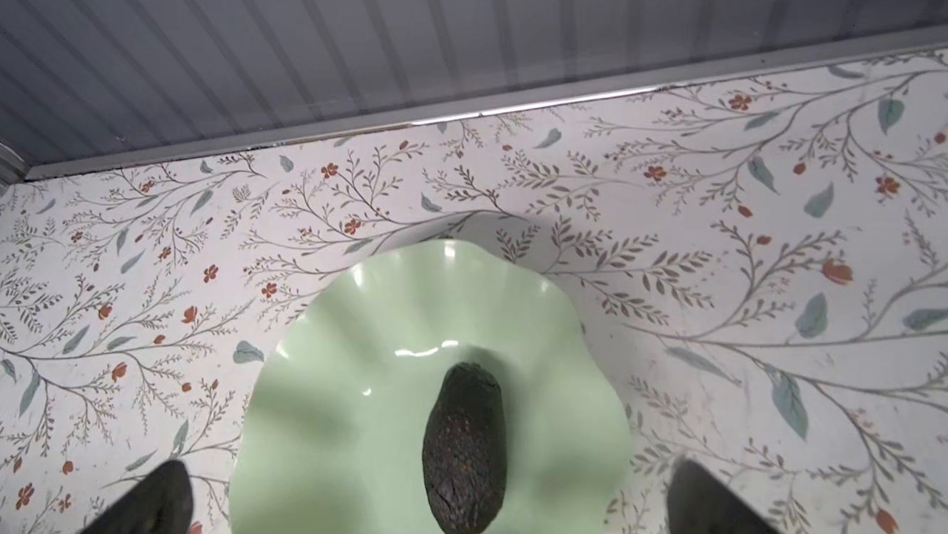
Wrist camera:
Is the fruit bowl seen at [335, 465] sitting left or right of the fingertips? Left
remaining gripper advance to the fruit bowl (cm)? 15.5 cm
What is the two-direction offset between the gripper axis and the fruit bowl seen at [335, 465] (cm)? Left: 6.2 cm; down: 19.6 cm
